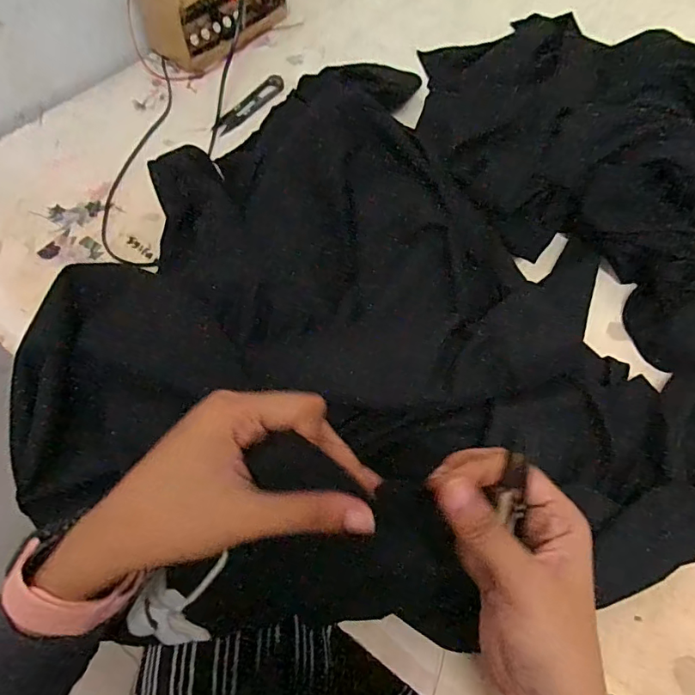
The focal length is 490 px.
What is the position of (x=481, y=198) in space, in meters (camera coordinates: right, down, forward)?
(0.132, -0.142, 0.470)

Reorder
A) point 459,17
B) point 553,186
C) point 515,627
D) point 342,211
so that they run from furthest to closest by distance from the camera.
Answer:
1. point 459,17
2. point 553,186
3. point 342,211
4. point 515,627

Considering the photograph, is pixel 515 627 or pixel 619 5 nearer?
pixel 515 627

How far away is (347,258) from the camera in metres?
0.414

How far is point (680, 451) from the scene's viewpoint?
35.3 cm

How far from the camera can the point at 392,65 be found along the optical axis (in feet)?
2.093

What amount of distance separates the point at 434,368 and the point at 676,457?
19.8 centimetres

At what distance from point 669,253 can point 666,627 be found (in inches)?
12.92

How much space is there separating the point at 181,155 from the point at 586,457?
44.0 cm

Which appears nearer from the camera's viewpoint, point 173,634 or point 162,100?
point 173,634

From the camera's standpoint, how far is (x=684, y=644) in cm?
32.1

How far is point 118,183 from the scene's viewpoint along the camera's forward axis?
54.7 cm

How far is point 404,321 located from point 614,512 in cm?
20.9

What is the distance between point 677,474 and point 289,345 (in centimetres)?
31.2

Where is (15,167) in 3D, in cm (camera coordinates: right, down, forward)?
(-34.6, -18.7, 55.5)

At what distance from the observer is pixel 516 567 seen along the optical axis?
0.211 metres

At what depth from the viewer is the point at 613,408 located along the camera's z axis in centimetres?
37.2

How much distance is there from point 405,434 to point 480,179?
0.271 metres

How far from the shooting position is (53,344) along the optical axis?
0.336 metres

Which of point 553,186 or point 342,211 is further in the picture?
point 553,186

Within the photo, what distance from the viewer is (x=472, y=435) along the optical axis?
0.349 meters

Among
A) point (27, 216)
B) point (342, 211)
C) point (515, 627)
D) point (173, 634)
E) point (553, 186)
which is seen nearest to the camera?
point (515, 627)

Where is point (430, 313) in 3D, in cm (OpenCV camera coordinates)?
(7.0, -2.6, 39.3)
